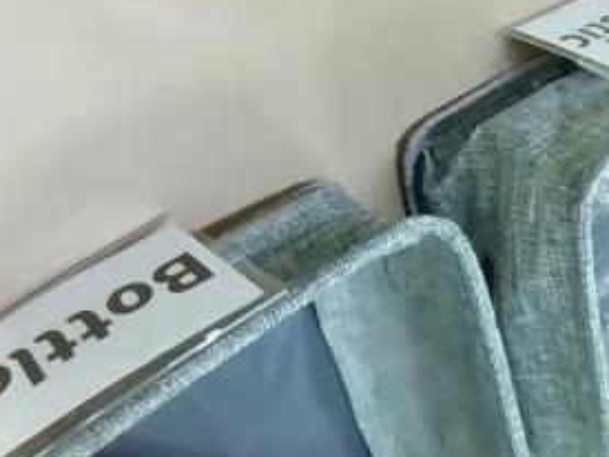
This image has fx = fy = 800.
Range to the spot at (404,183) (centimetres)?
Approx. 40.5 centimetres.

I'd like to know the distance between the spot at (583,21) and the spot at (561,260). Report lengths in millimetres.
Approx. 171 millimetres.

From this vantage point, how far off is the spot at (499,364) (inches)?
Approx. 13.5 inches.

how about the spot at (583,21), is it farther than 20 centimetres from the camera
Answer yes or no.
Yes.

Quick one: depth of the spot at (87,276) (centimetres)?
Approx. 30.9 centimetres.

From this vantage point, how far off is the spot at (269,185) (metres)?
Approx. 0.365 metres.

